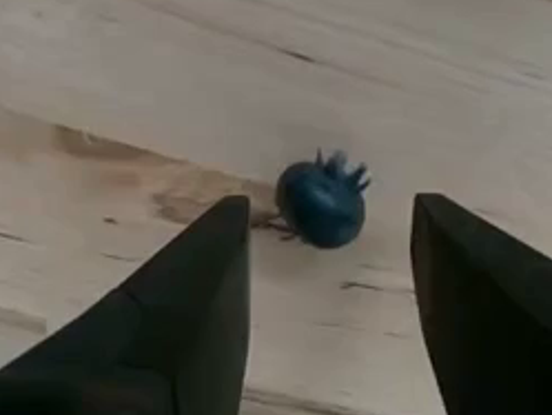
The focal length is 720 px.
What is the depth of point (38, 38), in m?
0.12
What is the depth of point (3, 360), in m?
0.15
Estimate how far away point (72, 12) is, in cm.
11.4
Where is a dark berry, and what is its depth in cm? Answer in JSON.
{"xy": [320, 189], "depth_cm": 11.3}
